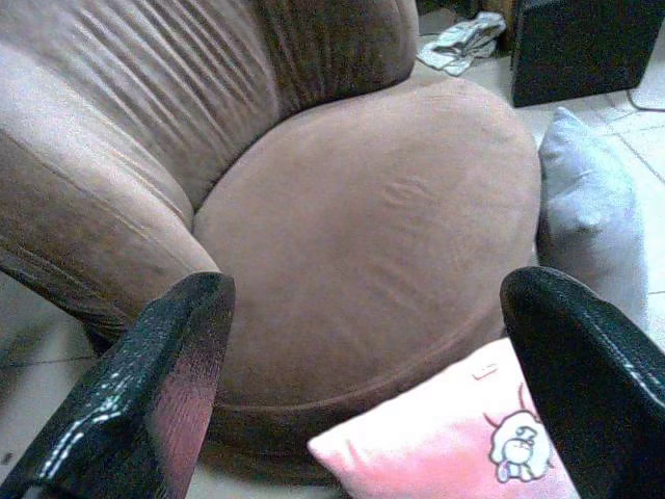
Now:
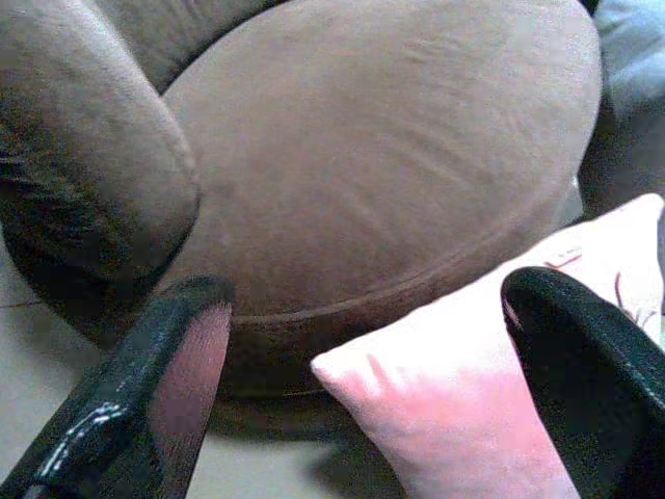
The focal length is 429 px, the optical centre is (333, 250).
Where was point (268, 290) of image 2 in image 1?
[279, 388]
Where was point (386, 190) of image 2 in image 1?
[362, 315]
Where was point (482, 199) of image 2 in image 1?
[431, 322]
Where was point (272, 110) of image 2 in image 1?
[283, 239]
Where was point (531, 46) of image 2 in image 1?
[479, 187]
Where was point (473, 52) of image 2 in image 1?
[433, 195]
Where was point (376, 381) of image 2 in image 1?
[351, 458]
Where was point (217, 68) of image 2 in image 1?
[242, 188]
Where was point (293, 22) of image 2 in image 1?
[301, 147]
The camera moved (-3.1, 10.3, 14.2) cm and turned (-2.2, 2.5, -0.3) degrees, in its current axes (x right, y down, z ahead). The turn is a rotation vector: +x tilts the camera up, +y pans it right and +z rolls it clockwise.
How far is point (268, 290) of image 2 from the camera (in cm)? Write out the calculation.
Match in image 1: (279, 388)
Lens distortion: small
Corrected for the turn = (279, 388) rotated by (2.2, -2.5, 0.3) degrees = (260, 371)
Parallax in y = 371 − 290 = 81 px
Pixels from centre = 371 − 250 = 121 px
Depth = (focal length × move down − pixels from centre × move ahead) / parallax = (429 × 10.3 − 121 × 14.2) / 81 = (4418.7 − 1718.2) / 81 = 2700.5 / 81 = 33.3 cm
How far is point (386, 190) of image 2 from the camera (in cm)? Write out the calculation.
Match in image 1: (362, 315)
Lens distortion: small
Corrected for the turn = (362, 315) rotated by (2.2, -2.5, 0.3) degrees = (343, 298)
Parallax in y = 298 − 190 = 108 px
Pixels from centre = 298 − 250 = 48 px
Depth = (focal length × move down − pixels from centre × move ahead) / parallax = (429 × 10.3 − 48 × 14.2) / 108 = (4418.7 − 681.6) / 108 = 3737.1 / 108 = 34.6 cm
